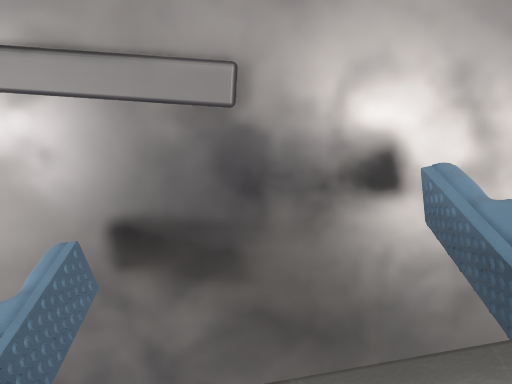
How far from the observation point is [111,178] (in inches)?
6.55

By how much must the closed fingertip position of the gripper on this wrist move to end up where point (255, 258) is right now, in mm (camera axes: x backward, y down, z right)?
(-22, 12, 2)

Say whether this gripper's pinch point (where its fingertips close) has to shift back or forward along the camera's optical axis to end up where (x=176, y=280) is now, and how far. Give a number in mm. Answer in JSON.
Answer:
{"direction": "forward", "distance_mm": 24}

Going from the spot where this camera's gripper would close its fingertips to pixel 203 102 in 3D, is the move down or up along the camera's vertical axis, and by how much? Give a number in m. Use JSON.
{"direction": "up", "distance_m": 0.042}

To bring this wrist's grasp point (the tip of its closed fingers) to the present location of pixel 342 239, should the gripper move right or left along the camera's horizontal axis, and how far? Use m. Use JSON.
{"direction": "right", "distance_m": 0.034}

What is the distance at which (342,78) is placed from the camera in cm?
15.9

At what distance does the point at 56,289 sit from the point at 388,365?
0.10 metres

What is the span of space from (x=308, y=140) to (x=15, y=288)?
0.12m

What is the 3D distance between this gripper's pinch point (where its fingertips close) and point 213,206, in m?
0.02

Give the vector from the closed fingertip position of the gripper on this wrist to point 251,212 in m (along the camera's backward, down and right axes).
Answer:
(-0.018, -0.005, 0.000)

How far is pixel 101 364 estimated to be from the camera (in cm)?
18.4

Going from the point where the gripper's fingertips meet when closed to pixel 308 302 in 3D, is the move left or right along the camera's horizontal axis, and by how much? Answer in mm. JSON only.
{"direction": "right", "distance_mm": 22}

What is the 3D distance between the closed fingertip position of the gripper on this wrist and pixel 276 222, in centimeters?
2.1

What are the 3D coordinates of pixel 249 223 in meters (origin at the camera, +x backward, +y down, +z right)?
(-0.171, 0.012, -0.002)

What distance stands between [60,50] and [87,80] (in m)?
0.01

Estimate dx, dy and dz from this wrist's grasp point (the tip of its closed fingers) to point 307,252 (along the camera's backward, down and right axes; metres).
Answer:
(-0.022, 0.010, 0.021)

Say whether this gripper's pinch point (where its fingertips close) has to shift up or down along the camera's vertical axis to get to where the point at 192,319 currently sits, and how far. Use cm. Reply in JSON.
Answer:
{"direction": "down", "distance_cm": 3.6}

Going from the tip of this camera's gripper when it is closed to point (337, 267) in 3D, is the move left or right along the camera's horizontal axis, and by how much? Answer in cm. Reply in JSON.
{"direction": "right", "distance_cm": 3.2}

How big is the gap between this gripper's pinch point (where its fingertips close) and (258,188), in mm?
21

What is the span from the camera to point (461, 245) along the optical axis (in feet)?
0.39
